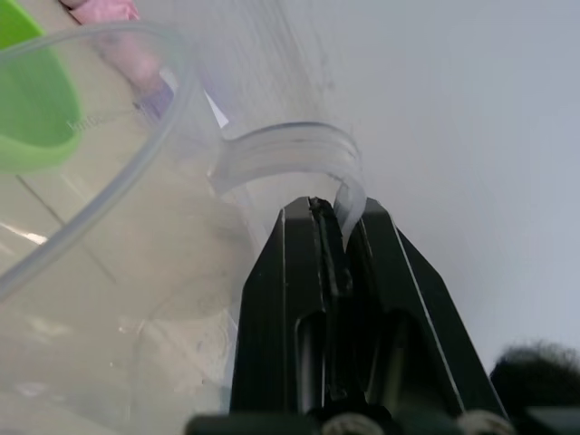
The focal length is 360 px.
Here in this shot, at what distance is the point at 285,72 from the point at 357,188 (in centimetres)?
65.5

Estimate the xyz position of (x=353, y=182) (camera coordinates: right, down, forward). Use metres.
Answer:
(0.011, -0.006, 0.064)

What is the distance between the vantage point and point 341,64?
647 millimetres

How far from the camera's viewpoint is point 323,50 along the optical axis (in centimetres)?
64.2

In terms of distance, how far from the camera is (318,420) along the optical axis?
0.07 meters

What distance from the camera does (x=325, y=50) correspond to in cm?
64.1

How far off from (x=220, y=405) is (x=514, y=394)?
0.15m

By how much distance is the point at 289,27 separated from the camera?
2.066 feet

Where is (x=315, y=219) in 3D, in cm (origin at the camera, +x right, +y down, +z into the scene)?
(0.5, 0.1, 7.2)

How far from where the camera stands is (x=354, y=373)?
69 millimetres

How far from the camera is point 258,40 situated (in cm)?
64.0

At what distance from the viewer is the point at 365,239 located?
0.07m

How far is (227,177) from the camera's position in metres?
0.06

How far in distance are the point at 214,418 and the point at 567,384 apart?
54mm

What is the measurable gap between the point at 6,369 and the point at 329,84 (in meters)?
0.64

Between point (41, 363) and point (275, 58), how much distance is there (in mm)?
620

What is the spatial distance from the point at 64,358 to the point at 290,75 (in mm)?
613

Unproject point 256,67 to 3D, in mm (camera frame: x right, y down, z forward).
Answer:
(-66, -280, 663)
